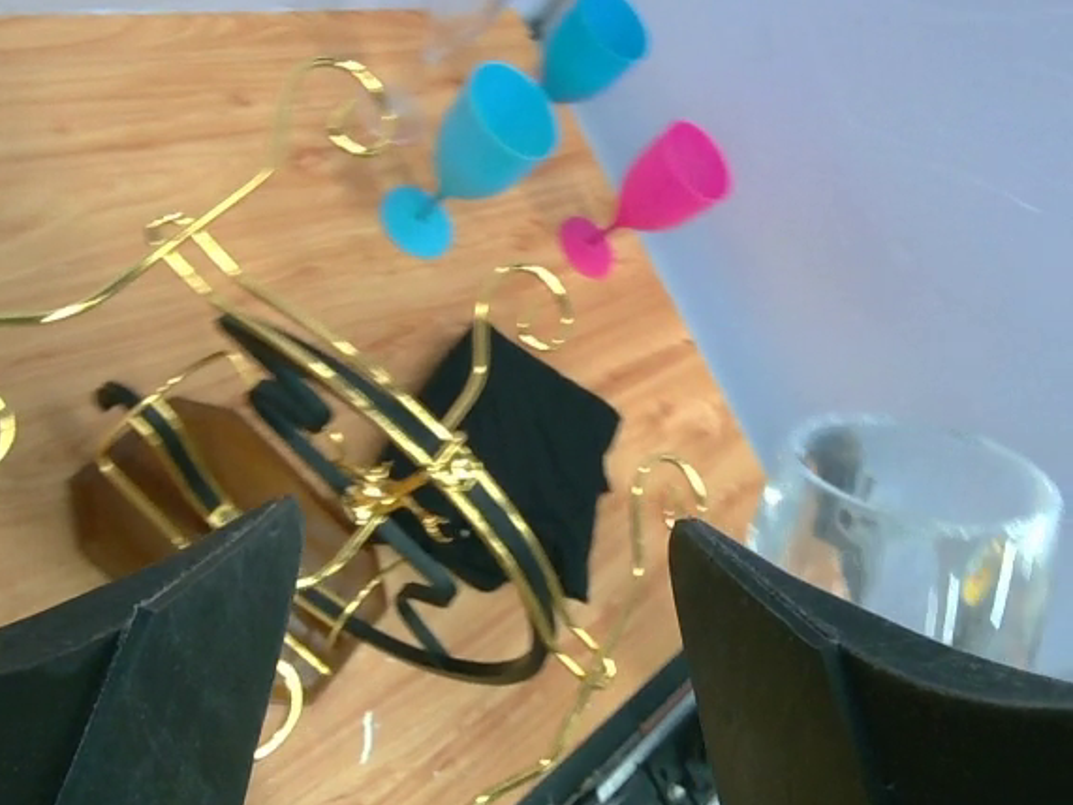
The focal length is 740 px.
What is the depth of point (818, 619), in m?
0.088
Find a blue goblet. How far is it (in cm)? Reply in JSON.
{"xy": [478, 162], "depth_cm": 55.9}
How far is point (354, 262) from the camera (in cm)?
63.6
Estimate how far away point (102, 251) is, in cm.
52.4
